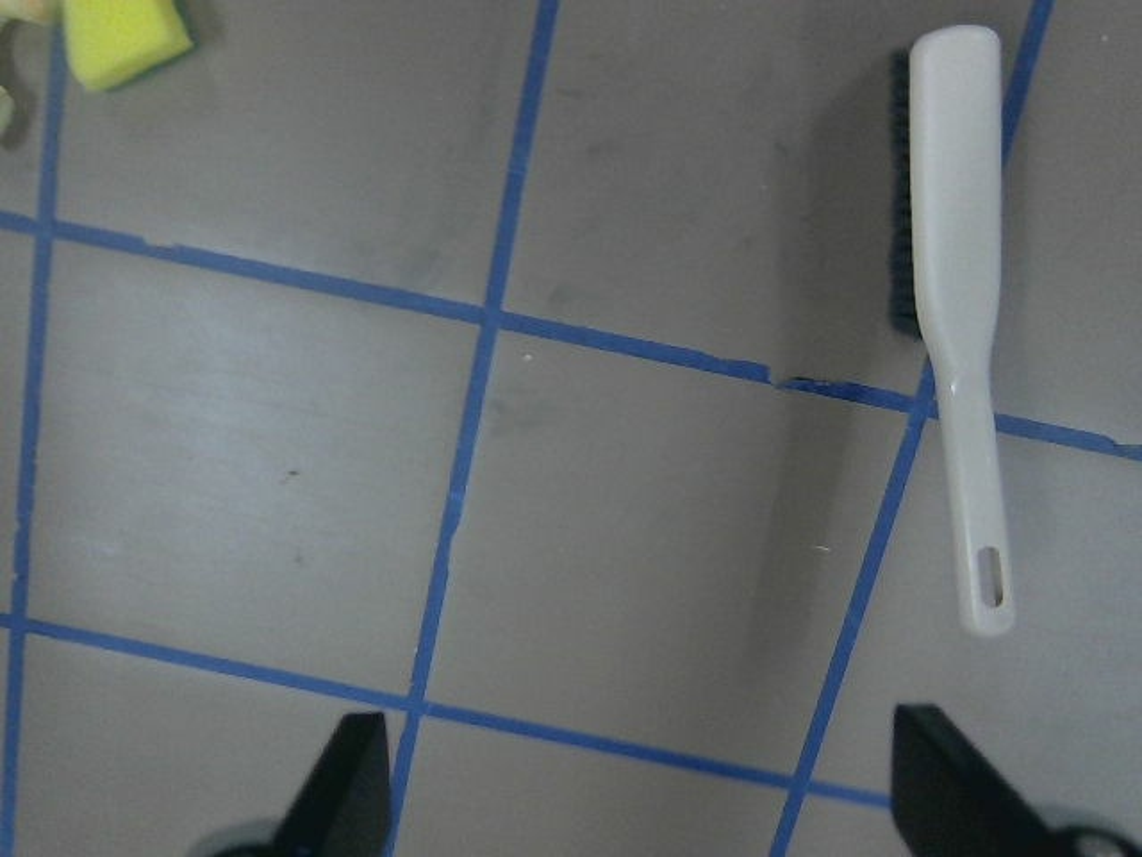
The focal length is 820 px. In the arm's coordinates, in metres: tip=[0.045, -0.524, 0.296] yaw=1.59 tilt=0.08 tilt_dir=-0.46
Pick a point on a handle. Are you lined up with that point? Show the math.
Handle: pixel (966, 397)
Going straight down, the gripper lands at: (619, 441)
Gap right in the image ≈ 0.163 m
Gap up in the image ≈ 0.031 m
Image right, in the arm's axes = (cos(yaw), sin(yaw)) = (cos(1.59), sin(1.59)) = (-0.019, 1.000)
Image up, in the arm's axes = (-sin(yaw), cos(yaw)) = (-1.000, -0.019)
Move = gap right × image right + gap up × image up = 0.163 × (-0.019, 1.000) + 0.031 × (-1.000, -0.019) = (-0.034, 0.162) m
Target = tip + move = (0.045, -0.524) + (-0.034, 0.162) = (0.011, -0.362) m
Distance to move = √((-0.034)² + 0.162²) = 0.166 m
Lined up (within 0.02 m)? 0.166 ≥ 0.02, so no
